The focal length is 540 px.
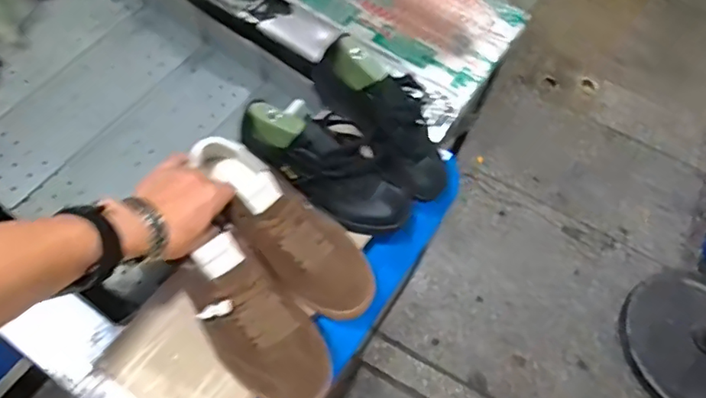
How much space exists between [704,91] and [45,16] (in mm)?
1944

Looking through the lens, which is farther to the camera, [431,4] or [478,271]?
[478,271]

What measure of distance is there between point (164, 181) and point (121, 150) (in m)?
0.266

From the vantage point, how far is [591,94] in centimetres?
178.0

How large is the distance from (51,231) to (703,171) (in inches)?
71.97

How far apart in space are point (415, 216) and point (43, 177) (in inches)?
19.65

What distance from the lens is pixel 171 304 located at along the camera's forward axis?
0.611 meters

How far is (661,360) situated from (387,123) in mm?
1159

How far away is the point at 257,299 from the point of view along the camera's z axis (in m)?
0.542

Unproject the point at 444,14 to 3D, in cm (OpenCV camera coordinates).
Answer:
(16.2, -32.6, 95.8)

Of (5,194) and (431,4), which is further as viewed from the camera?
(431,4)

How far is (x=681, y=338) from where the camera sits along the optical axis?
1.414 m

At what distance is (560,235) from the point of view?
1.558 meters

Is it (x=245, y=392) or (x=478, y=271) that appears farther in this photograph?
(x=478, y=271)

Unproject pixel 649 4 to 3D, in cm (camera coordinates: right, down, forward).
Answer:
(109.2, -71.5, 199.1)

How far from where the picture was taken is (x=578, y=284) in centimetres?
148.5

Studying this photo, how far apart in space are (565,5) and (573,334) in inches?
50.91

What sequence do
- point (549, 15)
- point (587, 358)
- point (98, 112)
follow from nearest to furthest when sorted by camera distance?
point (98, 112)
point (587, 358)
point (549, 15)

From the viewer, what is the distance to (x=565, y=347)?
1.396m

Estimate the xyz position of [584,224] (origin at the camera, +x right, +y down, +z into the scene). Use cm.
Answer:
(67.6, 7.5, 158.4)

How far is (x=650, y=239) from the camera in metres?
1.557

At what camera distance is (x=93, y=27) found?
83.3 cm

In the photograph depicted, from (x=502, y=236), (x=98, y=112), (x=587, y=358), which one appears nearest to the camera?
(x=98, y=112)
